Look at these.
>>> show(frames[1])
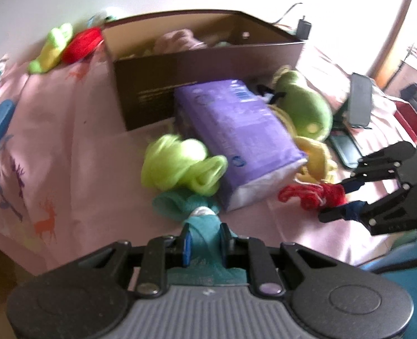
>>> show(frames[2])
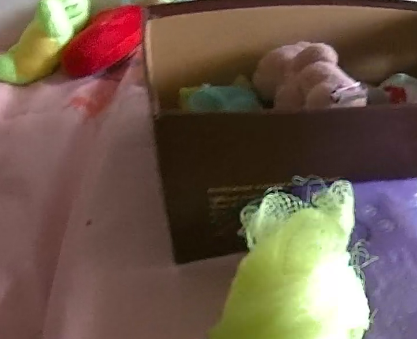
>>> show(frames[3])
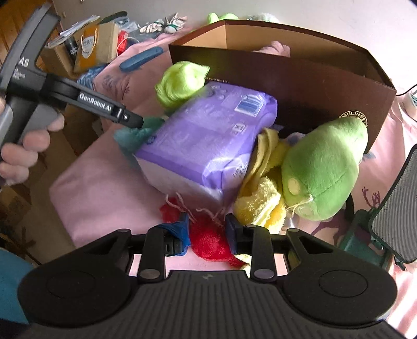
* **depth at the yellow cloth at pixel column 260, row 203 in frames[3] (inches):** 5.5
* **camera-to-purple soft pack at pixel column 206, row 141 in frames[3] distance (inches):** 6.8
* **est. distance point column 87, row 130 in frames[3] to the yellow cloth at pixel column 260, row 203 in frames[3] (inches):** 50.2
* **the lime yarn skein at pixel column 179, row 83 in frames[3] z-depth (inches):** 8.9
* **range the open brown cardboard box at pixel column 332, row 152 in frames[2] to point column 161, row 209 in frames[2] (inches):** 5.7
